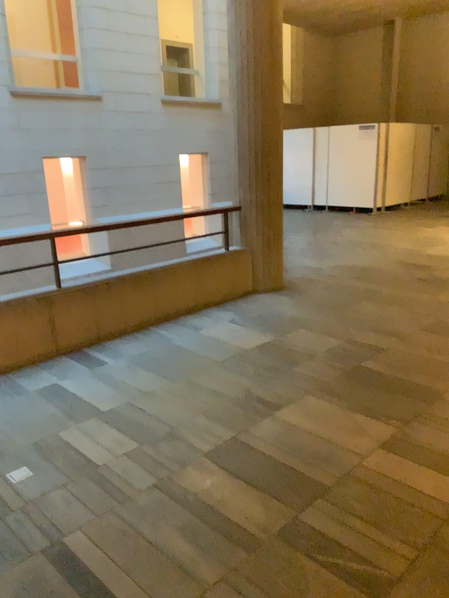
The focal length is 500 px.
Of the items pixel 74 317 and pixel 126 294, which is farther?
pixel 126 294

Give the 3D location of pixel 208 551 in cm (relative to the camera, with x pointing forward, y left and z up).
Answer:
(187, 6, -97)

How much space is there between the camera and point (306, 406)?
2922 mm

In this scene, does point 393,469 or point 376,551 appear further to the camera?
point 393,469

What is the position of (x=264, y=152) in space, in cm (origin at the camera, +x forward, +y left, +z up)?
(494, -40, 140)

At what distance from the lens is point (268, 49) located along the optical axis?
15.8 feet

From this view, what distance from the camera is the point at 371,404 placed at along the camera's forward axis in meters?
2.93

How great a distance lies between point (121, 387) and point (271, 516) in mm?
1510

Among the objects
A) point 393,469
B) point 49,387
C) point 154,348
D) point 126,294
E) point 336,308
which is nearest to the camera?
point 393,469

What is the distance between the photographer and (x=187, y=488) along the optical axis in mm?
2246

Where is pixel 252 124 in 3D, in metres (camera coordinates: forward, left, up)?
(4.97, -0.29, 1.69)

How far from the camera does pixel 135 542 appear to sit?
1933 mm

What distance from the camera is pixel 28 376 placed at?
3479mm

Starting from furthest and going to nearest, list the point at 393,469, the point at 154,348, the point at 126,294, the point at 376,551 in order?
the point at 126,294 > the point at 154,348 > the point at 393,469 > the point at 376,551

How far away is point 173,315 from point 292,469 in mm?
2459

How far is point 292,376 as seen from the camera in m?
3.33

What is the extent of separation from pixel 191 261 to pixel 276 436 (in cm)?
247

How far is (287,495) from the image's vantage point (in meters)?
2.18

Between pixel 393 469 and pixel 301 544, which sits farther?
pixel 393 469

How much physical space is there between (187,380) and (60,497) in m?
1.25

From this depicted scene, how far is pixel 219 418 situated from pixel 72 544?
3.57ft

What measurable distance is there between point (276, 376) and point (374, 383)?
632 millimetres

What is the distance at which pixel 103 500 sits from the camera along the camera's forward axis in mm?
2186
